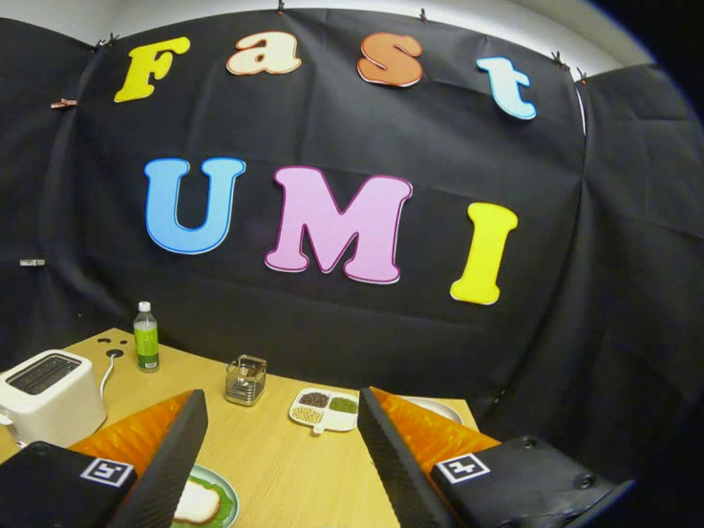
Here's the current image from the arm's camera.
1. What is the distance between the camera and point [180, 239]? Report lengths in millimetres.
795 millimetres
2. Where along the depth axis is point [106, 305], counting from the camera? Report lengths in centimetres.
82.9 centimetres
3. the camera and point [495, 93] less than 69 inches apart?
yes
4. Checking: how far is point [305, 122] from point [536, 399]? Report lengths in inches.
45.3 inches
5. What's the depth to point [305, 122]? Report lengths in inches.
29.6 inches
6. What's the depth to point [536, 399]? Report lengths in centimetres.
77.3 centimetres
